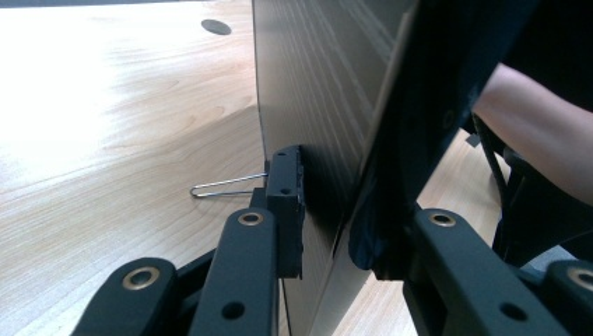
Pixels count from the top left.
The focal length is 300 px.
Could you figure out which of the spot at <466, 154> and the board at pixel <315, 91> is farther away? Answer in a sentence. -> Depth comparison of the spot at <466, 154> and the board at pixel <315, 91>: the farther is the spot at <466, 154>.
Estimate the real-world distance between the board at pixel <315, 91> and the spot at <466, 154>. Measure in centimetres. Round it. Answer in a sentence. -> The distance from the board at pixel <315, 91> to the spot at <466, 154> is 50cm.
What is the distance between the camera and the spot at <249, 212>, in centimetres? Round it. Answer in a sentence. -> Seen from the camera, the spot at <249, 212> lies at a depth of 8cm.
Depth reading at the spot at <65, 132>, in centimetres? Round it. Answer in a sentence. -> In camera coordinates, the spot at <65, 132> has a depth of 27cm.
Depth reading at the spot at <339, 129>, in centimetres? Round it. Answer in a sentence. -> Along the camera's viewing axis, the spot at <339, 129> is 7cm out.
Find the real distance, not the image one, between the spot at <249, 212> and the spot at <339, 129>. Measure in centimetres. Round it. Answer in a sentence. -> The 3D distance between the spot at <249, 212> and the spot at <339, 129> comes to 3cm.
